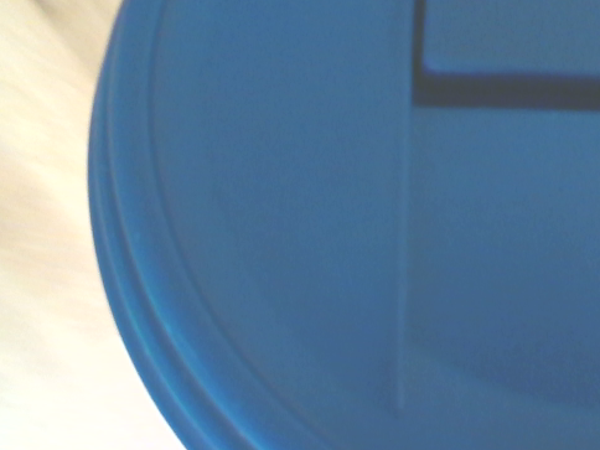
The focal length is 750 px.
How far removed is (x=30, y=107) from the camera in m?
0.395

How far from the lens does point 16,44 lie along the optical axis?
15.13 inches

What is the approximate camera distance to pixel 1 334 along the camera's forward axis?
436 millimetres

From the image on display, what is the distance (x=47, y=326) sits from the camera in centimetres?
43.7

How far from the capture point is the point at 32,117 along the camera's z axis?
39.6cm
